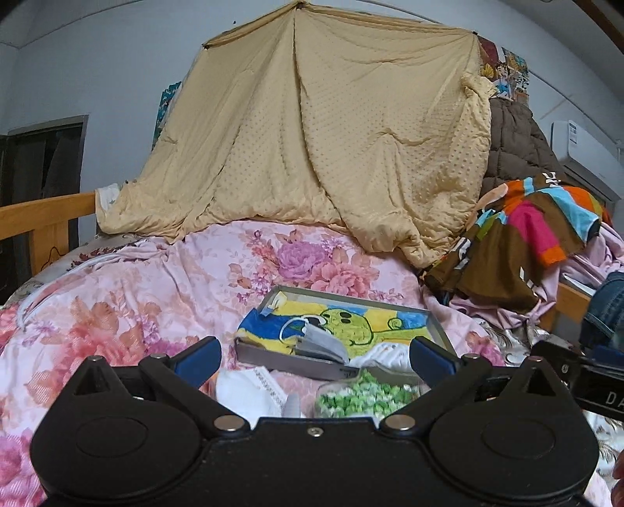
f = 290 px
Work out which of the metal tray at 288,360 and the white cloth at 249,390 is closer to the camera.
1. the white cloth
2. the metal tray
1
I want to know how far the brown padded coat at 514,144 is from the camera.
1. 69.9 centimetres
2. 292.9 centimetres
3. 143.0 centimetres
1
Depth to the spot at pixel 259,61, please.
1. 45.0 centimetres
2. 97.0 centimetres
2
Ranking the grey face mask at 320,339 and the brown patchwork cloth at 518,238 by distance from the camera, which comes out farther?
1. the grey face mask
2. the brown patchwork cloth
2
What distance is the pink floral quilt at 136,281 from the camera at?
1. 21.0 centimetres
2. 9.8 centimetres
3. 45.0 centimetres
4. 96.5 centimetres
3
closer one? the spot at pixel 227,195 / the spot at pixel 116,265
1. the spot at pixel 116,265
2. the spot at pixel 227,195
1
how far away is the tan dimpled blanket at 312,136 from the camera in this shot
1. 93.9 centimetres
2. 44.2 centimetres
1
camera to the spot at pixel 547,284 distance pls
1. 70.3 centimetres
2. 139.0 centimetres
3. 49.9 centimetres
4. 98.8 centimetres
3
